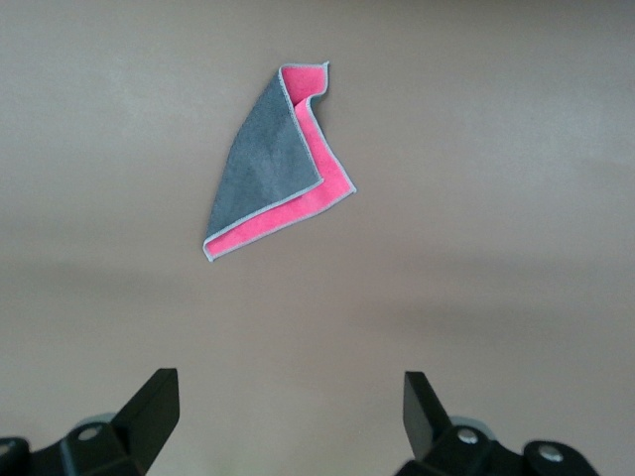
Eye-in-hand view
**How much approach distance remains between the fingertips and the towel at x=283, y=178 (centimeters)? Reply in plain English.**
Along where the gripper points, the separation between its tips and the towel is 38.2 cm.

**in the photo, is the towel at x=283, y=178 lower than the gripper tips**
No.

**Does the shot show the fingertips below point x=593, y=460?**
No.

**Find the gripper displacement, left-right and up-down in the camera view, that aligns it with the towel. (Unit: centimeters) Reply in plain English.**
The end effector points straight at the towel after shifting 3.6 cm to the left and 10.1 cm up.

